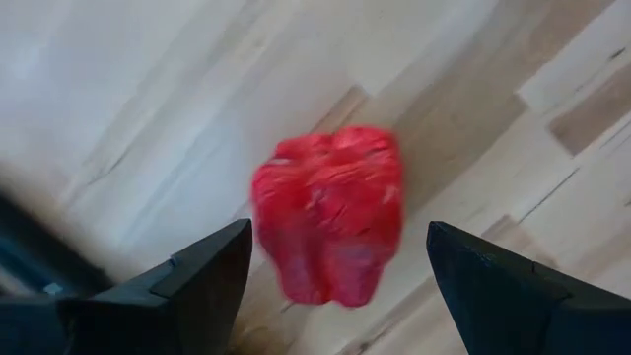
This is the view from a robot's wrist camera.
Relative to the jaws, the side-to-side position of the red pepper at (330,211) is 0.006 m to the left.
